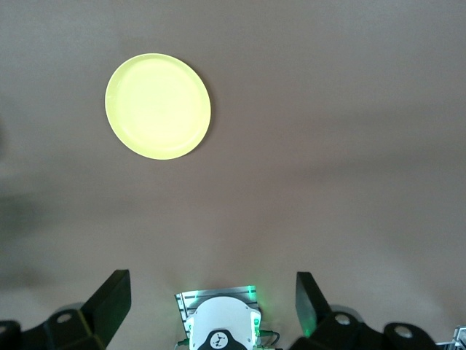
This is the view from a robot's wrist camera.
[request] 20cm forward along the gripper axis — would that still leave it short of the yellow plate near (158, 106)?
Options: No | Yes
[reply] Yes
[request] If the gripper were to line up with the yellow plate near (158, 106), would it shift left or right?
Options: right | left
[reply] left
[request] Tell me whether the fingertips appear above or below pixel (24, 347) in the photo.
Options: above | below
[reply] above
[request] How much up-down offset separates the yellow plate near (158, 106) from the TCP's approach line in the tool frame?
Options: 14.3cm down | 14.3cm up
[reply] 14.3cm up
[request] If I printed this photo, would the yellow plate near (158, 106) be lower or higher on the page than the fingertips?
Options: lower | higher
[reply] higher
